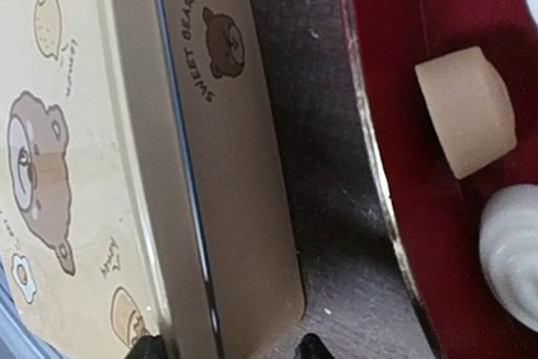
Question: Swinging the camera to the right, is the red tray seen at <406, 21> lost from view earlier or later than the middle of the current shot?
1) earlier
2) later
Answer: 2) later

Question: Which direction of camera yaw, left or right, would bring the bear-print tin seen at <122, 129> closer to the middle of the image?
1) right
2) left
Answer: 2) left

